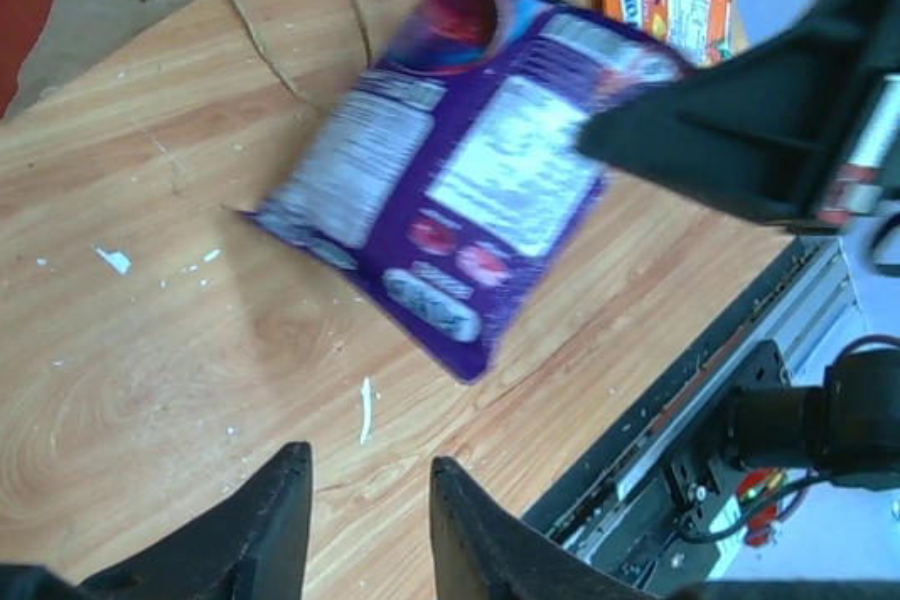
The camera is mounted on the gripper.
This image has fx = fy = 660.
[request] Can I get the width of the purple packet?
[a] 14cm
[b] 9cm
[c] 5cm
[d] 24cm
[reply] a
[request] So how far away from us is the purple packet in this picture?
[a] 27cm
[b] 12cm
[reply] a
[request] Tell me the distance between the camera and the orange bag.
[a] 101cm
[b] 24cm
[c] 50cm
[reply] c
